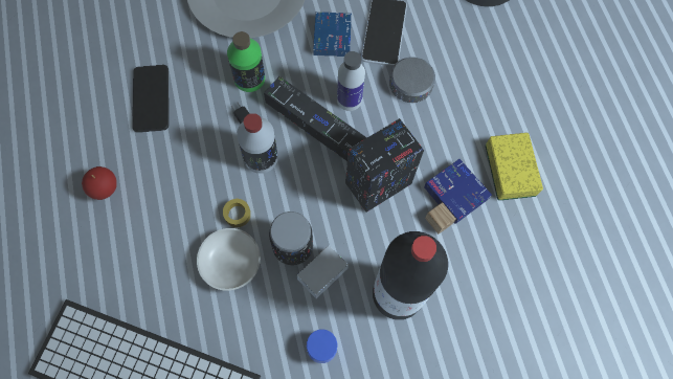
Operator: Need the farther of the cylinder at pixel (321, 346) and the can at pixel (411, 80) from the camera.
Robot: The can.
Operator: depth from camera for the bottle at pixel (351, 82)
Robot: 113.0 centimetres.
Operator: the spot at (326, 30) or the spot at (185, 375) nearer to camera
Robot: The spot at (185, 375).
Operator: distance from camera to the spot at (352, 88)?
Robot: 114.7 centimetres.
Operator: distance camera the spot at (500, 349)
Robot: 108.6 centimetres.
